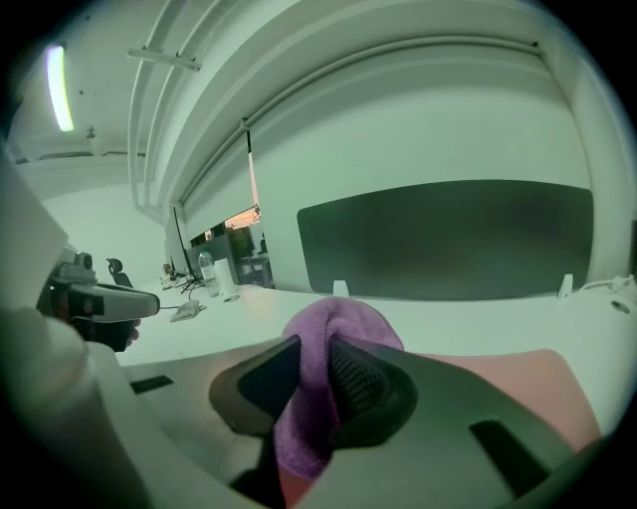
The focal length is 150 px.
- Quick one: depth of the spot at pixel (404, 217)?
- ~26 cm
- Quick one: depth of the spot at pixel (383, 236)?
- ~29 cm
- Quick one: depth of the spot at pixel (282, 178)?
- ~71 cm
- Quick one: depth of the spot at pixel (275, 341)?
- ~9 cm
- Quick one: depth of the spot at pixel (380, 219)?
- ~29 cm
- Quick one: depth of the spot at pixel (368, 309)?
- ~12 cm
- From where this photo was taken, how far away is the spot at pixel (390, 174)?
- ~48 cm
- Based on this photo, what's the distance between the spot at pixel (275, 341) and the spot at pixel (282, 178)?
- ~79 cm
